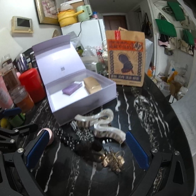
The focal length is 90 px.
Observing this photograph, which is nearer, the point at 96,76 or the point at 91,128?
the point at 91,128

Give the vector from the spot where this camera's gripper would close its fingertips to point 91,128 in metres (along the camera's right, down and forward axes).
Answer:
(-0.005, 0.039, 0.118)

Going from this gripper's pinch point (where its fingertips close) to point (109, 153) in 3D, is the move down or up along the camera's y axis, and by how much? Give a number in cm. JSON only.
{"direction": "down", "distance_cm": 6.2}

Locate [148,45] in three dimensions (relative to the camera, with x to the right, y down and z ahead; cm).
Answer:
(34.0, -34.5, 47.6)

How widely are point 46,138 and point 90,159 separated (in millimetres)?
121

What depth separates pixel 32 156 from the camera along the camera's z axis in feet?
0.185

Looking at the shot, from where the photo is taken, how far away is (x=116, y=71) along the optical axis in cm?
37.7

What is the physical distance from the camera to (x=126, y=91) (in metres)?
0.364

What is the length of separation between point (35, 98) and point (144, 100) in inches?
18.09

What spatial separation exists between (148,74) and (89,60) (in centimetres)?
172.9

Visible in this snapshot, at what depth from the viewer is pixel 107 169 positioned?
0.148 metres

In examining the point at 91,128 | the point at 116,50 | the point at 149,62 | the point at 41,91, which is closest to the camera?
the point at 91,128

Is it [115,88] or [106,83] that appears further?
[106,83]

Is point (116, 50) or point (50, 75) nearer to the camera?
point (116, 50)

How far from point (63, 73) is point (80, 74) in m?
0.088

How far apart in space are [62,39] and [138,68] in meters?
0.428

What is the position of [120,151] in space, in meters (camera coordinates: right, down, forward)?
(0.054, 0.119, 0.179)

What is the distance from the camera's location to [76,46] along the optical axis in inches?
24.73

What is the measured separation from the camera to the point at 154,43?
4.681ft

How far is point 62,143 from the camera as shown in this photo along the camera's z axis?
207 mm

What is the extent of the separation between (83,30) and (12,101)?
1.031 metres

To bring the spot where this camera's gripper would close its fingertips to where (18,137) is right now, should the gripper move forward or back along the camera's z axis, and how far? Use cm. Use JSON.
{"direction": "back", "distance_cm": 3.4}

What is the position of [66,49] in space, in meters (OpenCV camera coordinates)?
(-0.169, -0.274, 0.445)

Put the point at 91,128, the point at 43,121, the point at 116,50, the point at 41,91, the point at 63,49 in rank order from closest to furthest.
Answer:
1. the point at 91,128
2. the point at 43,121
3. the point at 116,50
4. the point at 41,91
5. the point at 63,49

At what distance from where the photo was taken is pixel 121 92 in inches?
14.12

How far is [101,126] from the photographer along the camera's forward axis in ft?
0.659

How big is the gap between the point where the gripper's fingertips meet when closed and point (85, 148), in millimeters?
58
